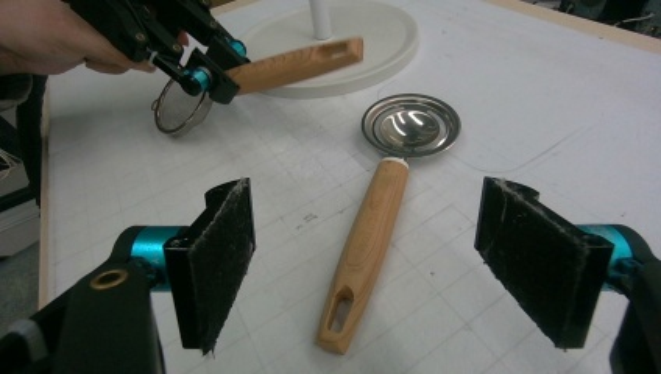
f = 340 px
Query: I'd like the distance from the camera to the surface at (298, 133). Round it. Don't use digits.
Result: eleven inches
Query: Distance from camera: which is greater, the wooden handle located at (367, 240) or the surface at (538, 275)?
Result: the wooden handle located at (367, 240)
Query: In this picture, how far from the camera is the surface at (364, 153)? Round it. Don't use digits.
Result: ten inches
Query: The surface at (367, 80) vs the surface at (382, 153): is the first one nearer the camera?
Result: nope
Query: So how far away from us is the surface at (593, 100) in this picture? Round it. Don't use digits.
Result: ten inches
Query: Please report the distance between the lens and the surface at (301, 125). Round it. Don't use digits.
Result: eleven inches
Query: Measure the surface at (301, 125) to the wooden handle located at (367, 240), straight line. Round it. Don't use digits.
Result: six inches
